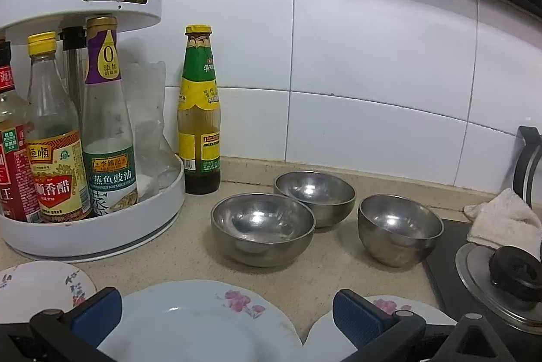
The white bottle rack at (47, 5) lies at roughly 23.5 cm from the camera.
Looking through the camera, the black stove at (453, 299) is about 29.1 cm away.
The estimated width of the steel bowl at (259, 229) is 11.2 cm.
